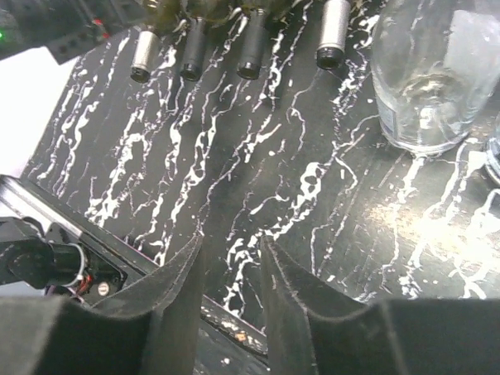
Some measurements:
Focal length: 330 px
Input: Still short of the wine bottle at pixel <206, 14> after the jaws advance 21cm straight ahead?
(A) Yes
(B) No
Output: (A)
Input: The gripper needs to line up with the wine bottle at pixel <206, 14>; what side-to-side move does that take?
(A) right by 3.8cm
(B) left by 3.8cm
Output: (B)
